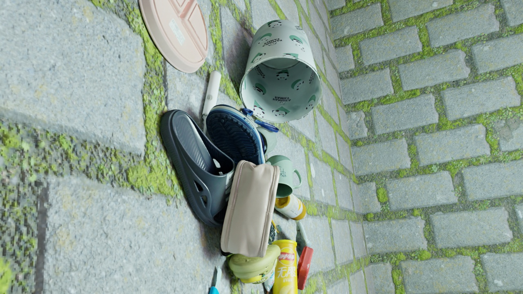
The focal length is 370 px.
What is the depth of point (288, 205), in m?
1.15
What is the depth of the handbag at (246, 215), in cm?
84.0
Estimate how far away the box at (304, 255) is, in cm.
113.3
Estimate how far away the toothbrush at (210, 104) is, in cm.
85.0
